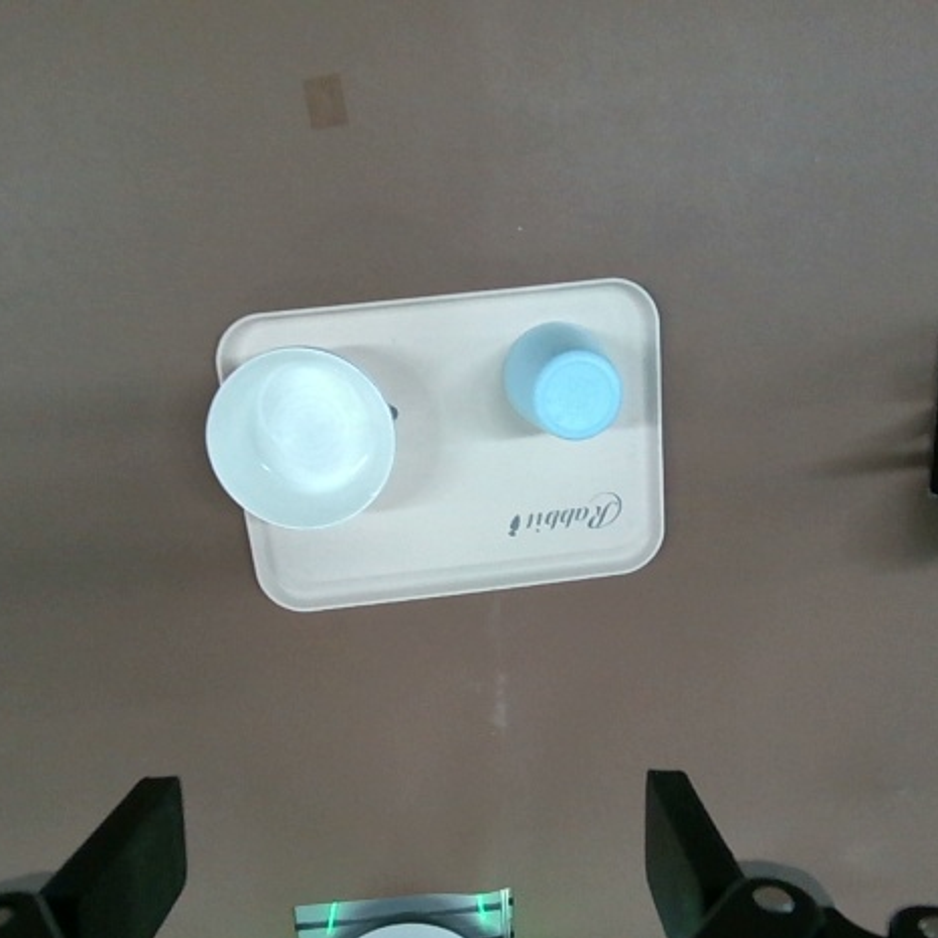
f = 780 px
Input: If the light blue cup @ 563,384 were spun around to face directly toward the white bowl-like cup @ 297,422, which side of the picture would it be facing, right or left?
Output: left
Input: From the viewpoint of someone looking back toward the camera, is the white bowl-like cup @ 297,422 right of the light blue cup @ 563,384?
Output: yes
